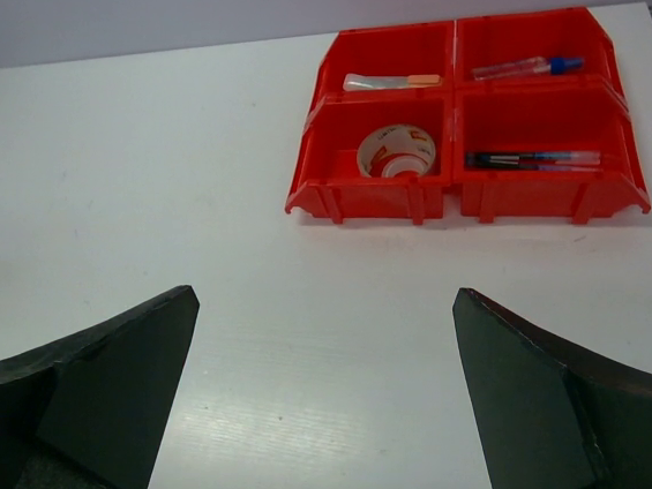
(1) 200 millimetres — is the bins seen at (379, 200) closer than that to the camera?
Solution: No
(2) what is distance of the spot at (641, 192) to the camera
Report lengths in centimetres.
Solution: 39.4
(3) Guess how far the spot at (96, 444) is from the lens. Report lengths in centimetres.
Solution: 9.3
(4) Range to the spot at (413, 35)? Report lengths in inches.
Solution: 21.2
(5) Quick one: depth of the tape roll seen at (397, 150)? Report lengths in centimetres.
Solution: 51.5
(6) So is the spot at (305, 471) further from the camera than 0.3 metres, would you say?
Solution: Yes
